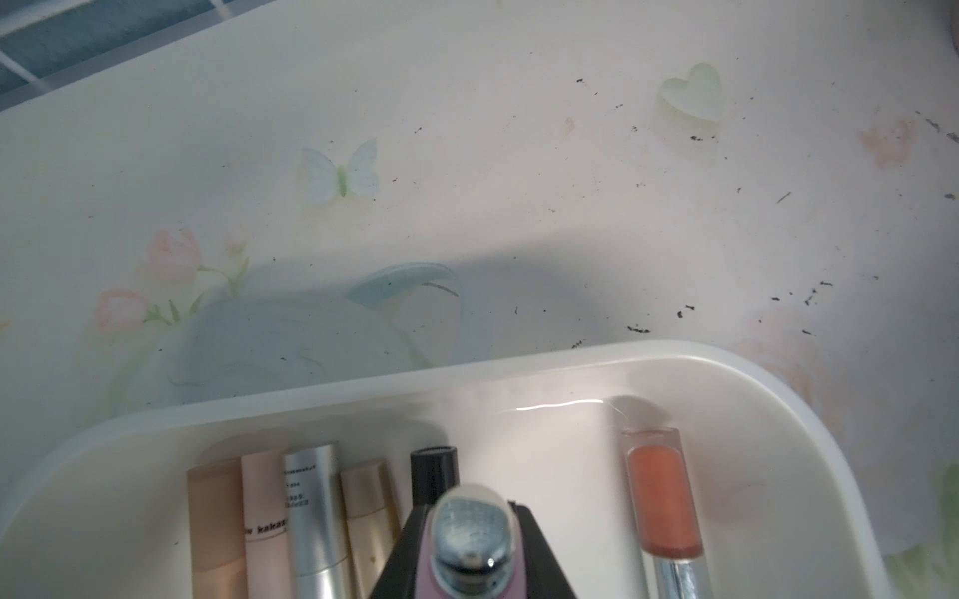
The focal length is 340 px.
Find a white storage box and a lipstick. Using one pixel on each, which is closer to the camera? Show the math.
White storage box: pixel (534, 415), depth ≈ 15.5 cm
Lipstick: pixel (667, 525), depth ≈ 13.3 cm
Compare the depths: 13.3 < 15.5
Closer: lipstick
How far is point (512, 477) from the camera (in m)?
0.150
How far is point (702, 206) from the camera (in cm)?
17.1
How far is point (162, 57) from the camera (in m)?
0.195
